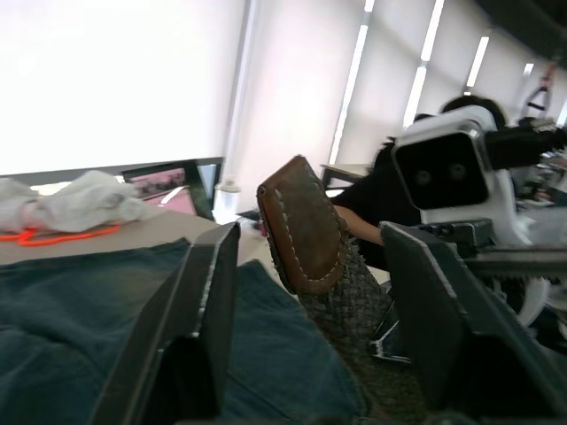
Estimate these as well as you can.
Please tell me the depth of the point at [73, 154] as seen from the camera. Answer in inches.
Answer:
33.6 in.
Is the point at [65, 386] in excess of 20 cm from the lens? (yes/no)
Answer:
yes
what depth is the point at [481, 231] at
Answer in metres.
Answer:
It's roughly 0.161 m from the lens.
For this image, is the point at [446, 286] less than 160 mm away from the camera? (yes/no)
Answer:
yes
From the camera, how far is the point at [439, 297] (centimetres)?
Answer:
Looks like 6.8 cm.
